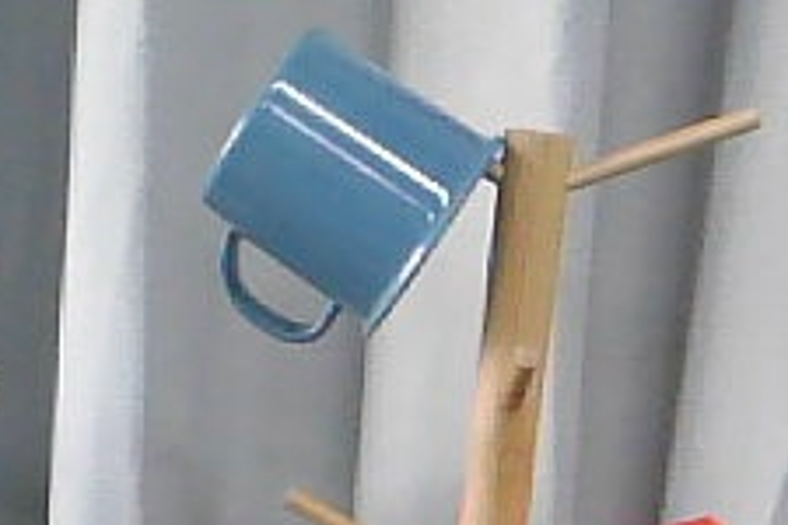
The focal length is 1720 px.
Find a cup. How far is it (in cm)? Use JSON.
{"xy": [348, 169], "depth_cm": 50.6}
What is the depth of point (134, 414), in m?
0.727
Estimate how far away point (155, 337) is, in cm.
72.5
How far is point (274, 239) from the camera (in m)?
0.520
